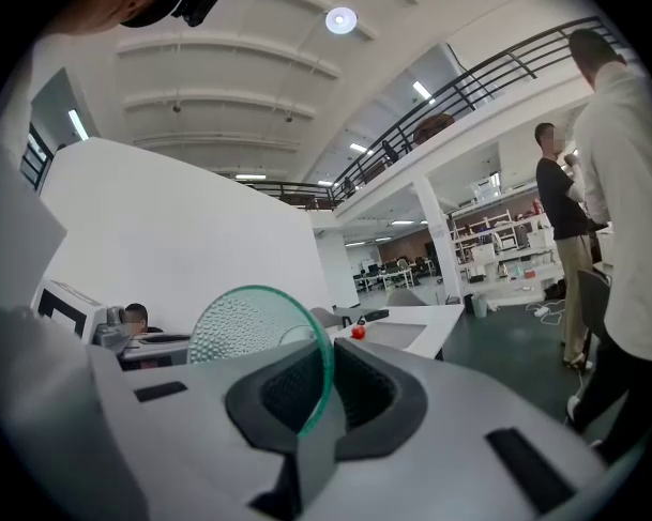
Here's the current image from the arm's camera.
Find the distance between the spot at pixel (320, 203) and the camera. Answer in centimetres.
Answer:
467.7 centimetres
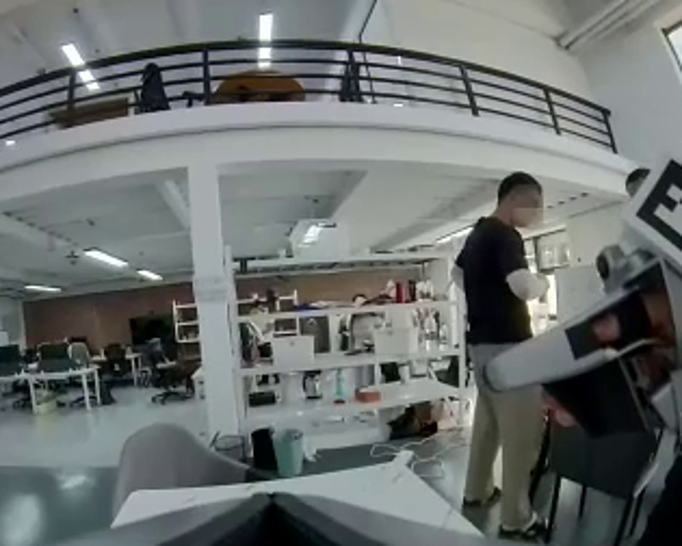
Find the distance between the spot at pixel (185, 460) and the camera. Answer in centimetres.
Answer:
90.3 centimetres
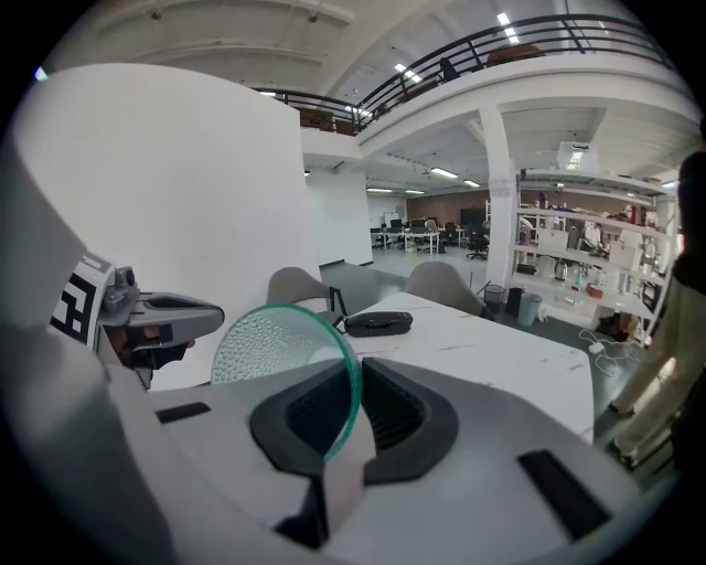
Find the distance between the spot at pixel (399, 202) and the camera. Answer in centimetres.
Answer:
545.7 centimetres
